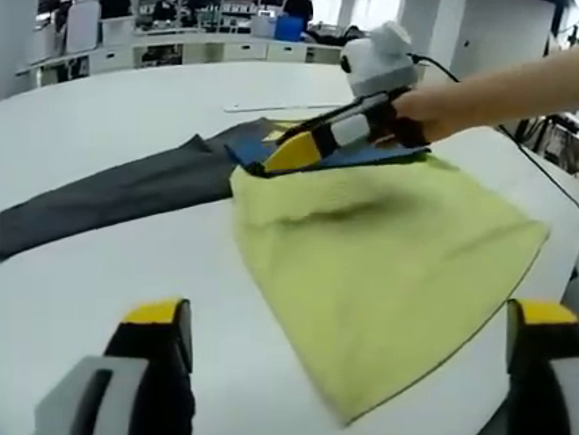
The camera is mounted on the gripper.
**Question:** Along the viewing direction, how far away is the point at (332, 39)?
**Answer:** 256.1 centimeters

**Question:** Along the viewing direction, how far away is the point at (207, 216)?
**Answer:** 27.7 centimeters

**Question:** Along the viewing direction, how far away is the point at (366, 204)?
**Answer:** 30.5 centimeters

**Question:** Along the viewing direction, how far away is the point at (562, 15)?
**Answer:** 43.0 centimeters

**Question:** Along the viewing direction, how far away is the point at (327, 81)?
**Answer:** 79.9 centimeters

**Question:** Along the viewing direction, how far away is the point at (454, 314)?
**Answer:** 19.0 centimeters

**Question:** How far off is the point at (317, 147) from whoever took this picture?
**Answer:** 23.8 centimeters

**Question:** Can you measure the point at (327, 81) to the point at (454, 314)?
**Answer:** 78.6 centimeters

